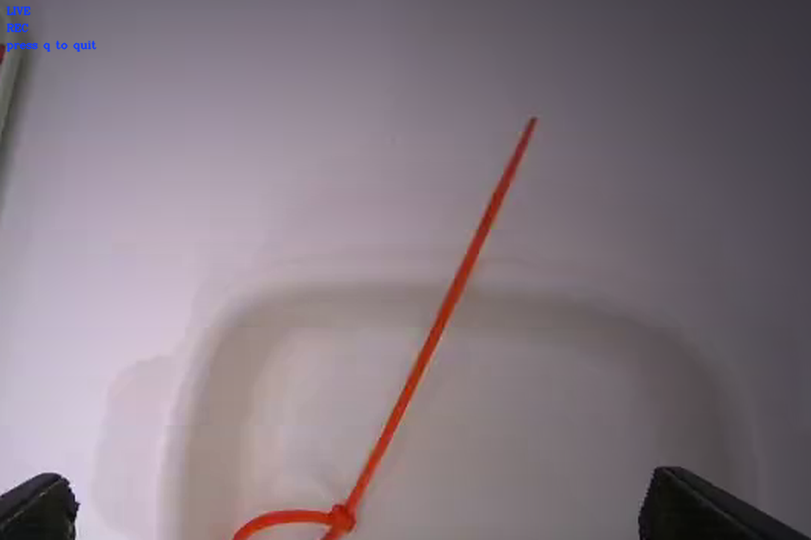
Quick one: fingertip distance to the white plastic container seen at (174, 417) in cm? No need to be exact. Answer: 13
